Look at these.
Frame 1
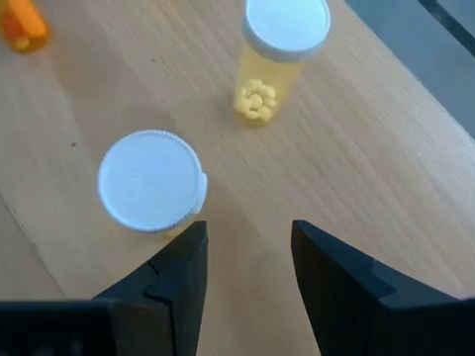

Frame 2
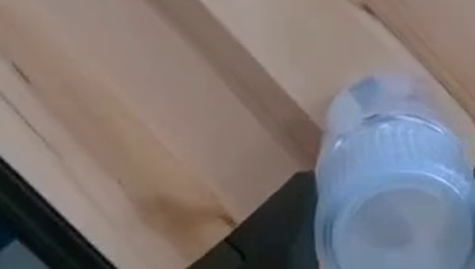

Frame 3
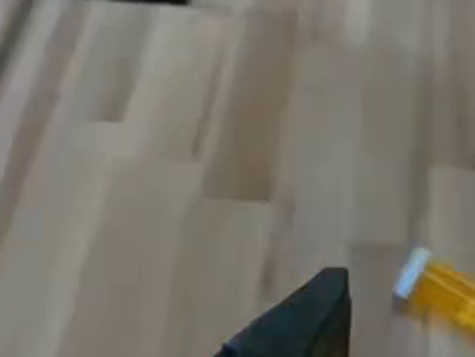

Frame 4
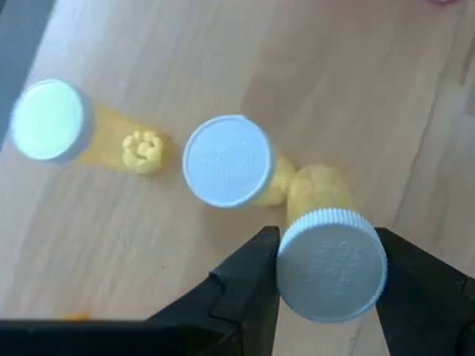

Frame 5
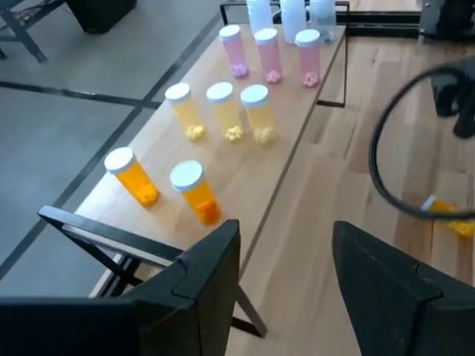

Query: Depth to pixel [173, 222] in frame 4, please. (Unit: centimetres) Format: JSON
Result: {"value_cm": 18.1}
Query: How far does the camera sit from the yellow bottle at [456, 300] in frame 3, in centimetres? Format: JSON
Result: {"value_cm": 30.1}
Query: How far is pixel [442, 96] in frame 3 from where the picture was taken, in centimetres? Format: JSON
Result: {"value_cm": 37.6}
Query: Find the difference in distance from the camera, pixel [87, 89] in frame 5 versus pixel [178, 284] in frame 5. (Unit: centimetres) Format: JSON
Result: {"value_cm": 242.4}
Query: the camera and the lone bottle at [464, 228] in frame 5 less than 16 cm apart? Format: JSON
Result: {"value": false}
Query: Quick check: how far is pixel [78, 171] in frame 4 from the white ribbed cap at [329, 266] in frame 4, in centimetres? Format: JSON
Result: {"value_cm": 15.0}
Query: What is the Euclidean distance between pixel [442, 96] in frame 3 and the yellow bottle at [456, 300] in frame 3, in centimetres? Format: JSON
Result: {"value_cm": 13.5}
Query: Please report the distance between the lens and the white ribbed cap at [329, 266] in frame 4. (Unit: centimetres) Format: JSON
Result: {"value_cm": 8.6}
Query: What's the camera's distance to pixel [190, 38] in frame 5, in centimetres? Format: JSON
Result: {"value_cm": 262.5}
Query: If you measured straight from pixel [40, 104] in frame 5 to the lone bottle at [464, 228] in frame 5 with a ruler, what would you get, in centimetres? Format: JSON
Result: {"value_cm": 283.0}
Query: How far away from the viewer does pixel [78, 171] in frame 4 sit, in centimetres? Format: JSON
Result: {"value_cm": 19.9}
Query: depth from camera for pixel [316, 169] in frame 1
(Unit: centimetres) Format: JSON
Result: {"value_cm": 15.2}
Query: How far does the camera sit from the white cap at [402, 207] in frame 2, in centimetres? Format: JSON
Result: {"value_cm": 8.3}
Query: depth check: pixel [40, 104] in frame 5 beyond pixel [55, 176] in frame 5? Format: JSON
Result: {"value": true}
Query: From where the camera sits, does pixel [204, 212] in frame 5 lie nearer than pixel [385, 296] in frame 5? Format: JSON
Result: {"value": false}
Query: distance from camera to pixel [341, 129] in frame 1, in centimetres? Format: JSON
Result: {"value_cm": 15.8}
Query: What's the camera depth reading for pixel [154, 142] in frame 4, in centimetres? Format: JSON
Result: {"value_cm": 17.9}
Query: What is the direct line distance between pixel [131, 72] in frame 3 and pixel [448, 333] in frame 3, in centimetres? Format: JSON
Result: {"value_cm": 24.4}
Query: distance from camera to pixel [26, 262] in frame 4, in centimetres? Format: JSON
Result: {"value_cm": 20.4}
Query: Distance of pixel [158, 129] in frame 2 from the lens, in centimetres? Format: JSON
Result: {"value_cm": 17.8}
